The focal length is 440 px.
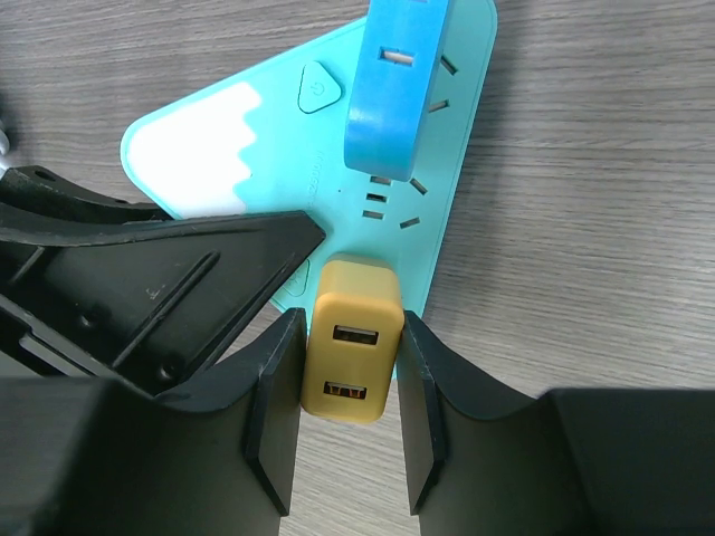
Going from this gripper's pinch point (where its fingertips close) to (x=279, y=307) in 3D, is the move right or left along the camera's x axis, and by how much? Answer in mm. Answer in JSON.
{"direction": "left", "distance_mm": 28}

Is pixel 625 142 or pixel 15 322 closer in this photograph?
pixel 15 322

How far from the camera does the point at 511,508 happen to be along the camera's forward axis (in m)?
0.049

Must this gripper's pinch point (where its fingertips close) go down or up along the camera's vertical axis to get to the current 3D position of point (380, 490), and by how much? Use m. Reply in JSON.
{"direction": "down", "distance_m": 0.098}

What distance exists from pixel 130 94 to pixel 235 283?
18.4 centimetres

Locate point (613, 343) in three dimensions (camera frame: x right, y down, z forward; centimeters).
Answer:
(9.8, 2.9, 16.7)

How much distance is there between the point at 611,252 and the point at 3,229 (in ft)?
0.656

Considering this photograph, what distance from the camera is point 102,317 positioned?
0.143m

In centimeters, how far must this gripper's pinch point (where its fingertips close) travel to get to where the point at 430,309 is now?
6.0

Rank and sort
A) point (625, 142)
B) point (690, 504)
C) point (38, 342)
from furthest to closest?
1. point (625, 142)
2. point (38, 342)
3. point (690, 504)

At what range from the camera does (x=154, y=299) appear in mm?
145

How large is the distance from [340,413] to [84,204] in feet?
0.430

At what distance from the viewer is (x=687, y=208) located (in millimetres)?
150

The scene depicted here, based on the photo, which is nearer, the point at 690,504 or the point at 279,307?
the point at 690,504

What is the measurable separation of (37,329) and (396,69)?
12.6 centimetres

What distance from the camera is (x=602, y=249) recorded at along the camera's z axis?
0.164 metres

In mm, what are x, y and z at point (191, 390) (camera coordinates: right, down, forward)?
(-30, 22, 77)

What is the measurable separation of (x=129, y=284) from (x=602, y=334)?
17.3 cm

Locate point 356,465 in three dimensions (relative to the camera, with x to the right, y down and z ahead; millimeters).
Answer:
(-1, 104, 230)

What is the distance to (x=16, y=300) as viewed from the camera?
0.417 feet

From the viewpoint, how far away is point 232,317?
150mm

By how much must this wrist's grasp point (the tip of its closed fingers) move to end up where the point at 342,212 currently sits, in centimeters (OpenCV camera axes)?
(-0.3, -3.7, 0.5)

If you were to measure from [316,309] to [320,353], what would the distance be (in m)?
0.013

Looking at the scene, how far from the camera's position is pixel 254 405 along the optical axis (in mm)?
78

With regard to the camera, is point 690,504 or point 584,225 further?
point 584,225

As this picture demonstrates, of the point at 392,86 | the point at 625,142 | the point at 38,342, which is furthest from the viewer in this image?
the point at 625,142

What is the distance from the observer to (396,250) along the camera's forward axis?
0.161 m
